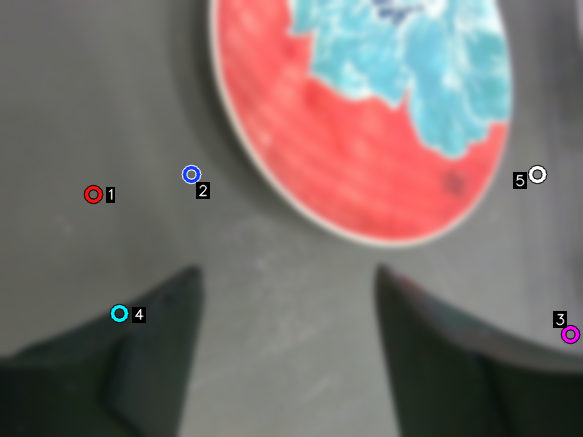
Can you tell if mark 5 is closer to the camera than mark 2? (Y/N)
N.
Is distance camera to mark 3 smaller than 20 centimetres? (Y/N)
N.
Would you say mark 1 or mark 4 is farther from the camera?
Mark 1, it's more distant.
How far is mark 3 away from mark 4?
Looks like 40.5 centimetres.
